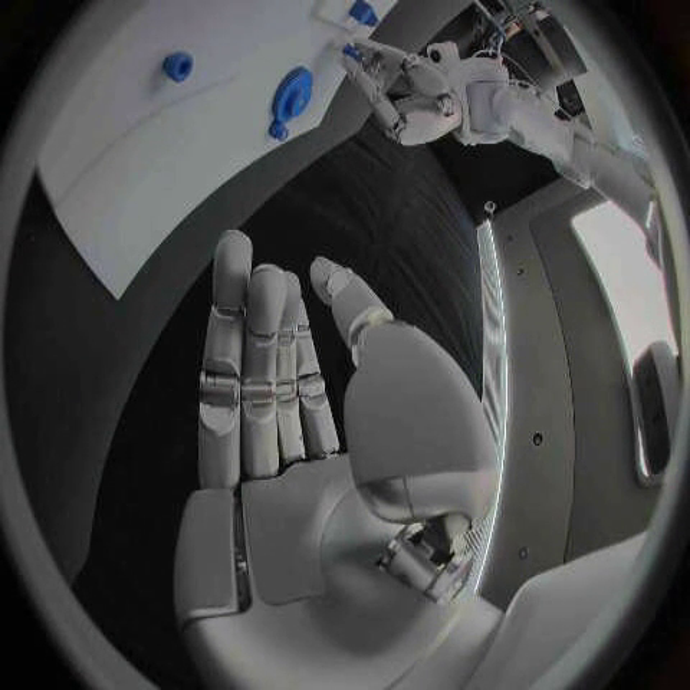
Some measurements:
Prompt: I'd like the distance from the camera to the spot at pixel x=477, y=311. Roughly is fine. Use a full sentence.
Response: The distance between the lens and the spot at pixel x=477, y=311 is 1.6 meters.

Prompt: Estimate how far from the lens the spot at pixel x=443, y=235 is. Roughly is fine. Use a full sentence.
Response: In this image, the depth of the spot at pixel x=443, y=235 is roughly 1.4 meters.

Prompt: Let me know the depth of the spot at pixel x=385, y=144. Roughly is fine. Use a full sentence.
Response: The spot at pixel x=385, y=144 appears at a camera distance of 1.3 meters.

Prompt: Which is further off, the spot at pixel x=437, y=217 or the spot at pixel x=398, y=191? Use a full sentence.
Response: Given the spot at pixel x=437, y=217 and the spot at pixel x=398, y=191, the farther one from the lens is the spot at pixel x=437, y=217.

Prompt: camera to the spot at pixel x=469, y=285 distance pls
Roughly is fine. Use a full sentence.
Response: In this image, the depth of the spot at pixel x=469, y=285 is roughly 1.6 meters.

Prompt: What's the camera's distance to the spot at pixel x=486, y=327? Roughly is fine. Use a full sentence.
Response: The distance between the lens and the spot at pixel x=486, y=327 is 1.6 meters.

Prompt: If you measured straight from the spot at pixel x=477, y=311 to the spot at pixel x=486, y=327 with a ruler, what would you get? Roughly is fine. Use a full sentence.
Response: In the real scene, the spot at pixel x=477, y=311 and the spot at pixel x=486, y=327 are separated by 0.2 meters, point to point.

